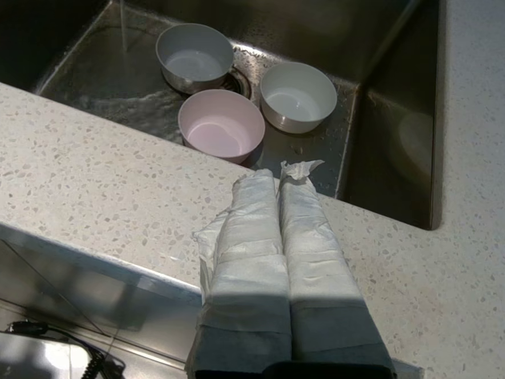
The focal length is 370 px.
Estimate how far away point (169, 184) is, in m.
0.25
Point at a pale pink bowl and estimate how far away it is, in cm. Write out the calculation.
Position in the image: (221, 117)
Edges: (180, 109), (262, 137)
Size in pixels = sqrt((262 - 180)**2 + (137 - 109)**2) = 87 px
Real size ~ 12.7 cm
Depth = focal length * real size / size in pixels = 370 * 12.7 / 87 = 54.0 cm
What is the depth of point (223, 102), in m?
0.55
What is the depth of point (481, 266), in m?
0.26
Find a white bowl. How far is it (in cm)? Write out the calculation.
Position in the image: (297, 87)
Edges: (268, 70), (320, 121)
Size in pixels = sqrt((320 - 268)**2 + (121 - 70)**2) = 73 px
Real size ~ 12.0 cm
Depth = focal length * real size / size in pixels = 370 * 12.0 / 73 = 60.8 cm
